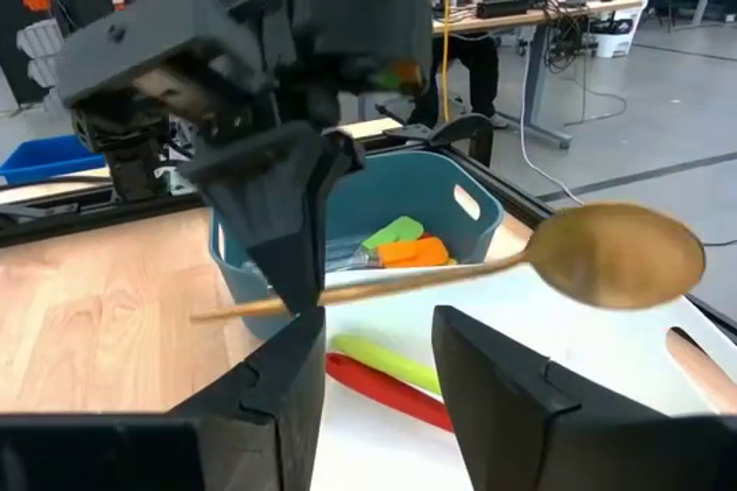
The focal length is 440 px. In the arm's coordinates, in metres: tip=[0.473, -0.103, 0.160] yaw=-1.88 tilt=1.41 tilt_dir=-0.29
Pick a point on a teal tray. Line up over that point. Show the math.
Teal tray: pixel (456, 191)
Where the gripper would land: below the image
Gap right in the image ≈ 0.086 m
Gap up in the image ≈ 0.267 m
Image right, in the arm's axes = (cos(yaw), sin(yaw)) = (cos(-1.88), sin(-1.88)) = (-0.304, -0.953)
Image up, in the arm's axes = (-sin(yaw), cos(yaw)) = (0.953, -0.304)
Move = gap right × image right + gap up × image up = 0.086 × (-0.304, -0.953) + 0.267 × (0.953, -0.304) = (0.228, -0.163) m
Goal = tip + move = (0.473, -0.103) + (0.228, -0.163) = (0.701, -0.266) m
Distance to move = √(0.228² + (-0.163)²) = 0.280 m
Lined up already (within 0.02 m)? 0.280 ≥ 0.02, so no
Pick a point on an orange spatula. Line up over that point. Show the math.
Orange spatula: pixel (412, 253)
Where the gripper would land: below the image
Gap right in the image ≈ 0.043 m
Gap up in the image ≈ 0.227 m
Image right, in the arm's axes = (cos(yaw), sin(yaw)) = (cos(-1.88), sin(-1.88)) = (-0.304, -0.953)
Image up, in the arm's axes = (-sin(yaw), cos(yaw)) = (0.953, -0.304)
Move = gap right × image right + gap up × image up = 0.043 × (-0.304, -0.953) + 0.227 × (0.953, -0.304) = (0.203, -0.110) m
Goal = tip + move = (0.473, -0.103) + (0.203, -0.110) = (0.676, -0.213) m
Distance to move = √(0.203² + (-0.110)²) = 0.231 m
Lined up already (within 0.02 m)? 0.231 ≥ 0.02, so no
